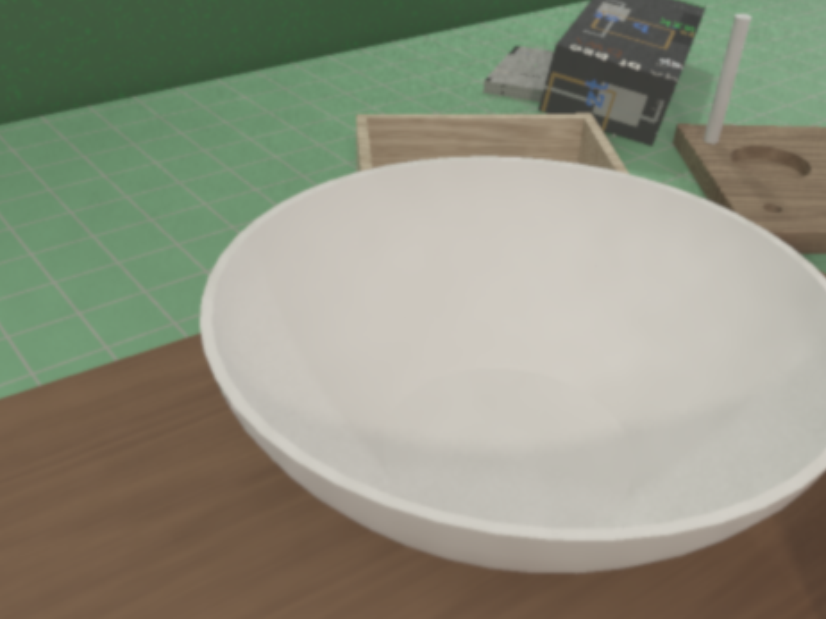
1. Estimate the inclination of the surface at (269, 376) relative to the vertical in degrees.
39
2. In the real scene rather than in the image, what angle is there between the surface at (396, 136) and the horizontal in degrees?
90
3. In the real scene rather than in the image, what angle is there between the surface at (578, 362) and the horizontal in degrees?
39
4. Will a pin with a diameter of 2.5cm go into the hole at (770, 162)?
yes
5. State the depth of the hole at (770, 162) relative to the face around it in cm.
0.8
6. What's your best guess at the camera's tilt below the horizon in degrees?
34
